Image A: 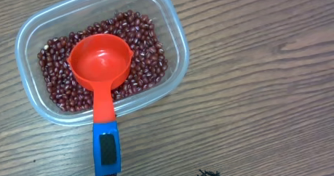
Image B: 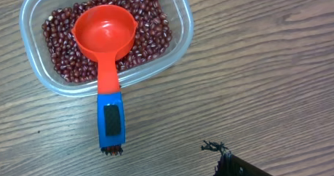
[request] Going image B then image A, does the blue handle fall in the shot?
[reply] Yes
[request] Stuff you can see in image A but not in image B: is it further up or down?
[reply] Up
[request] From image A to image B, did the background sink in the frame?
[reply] No
